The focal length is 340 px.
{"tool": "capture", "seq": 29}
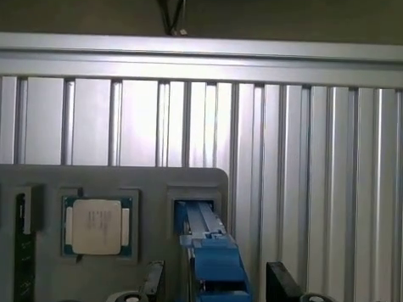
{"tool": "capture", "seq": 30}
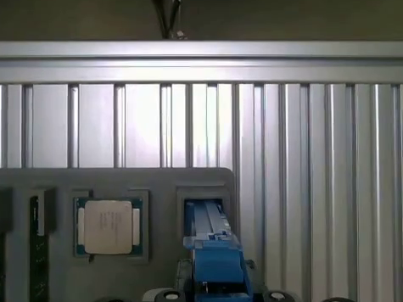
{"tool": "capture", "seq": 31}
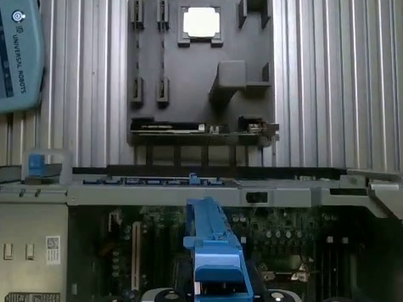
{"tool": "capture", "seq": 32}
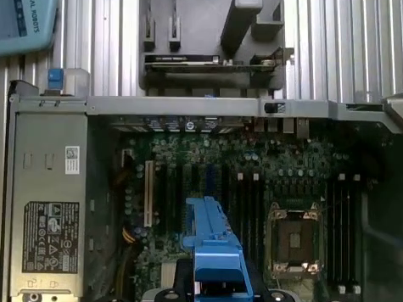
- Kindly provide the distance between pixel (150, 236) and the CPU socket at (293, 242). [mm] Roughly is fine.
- About 193 mm.
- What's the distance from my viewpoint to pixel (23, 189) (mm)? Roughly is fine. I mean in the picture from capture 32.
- 298 mm.
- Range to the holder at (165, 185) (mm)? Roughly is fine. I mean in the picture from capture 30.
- Roughly 274 mm.
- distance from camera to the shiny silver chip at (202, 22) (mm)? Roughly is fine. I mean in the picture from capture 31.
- Depth: 457 mm.
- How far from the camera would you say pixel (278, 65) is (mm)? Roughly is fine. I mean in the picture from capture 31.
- Around 483 mm.
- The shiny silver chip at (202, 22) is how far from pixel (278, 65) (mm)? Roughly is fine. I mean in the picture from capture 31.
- Roughly 125 mm in a straight line.
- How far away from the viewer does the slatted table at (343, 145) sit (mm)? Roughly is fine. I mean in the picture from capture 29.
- Depth: 283 mm.
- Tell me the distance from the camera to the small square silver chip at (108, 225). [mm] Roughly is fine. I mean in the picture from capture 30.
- 258 mm, roughly.
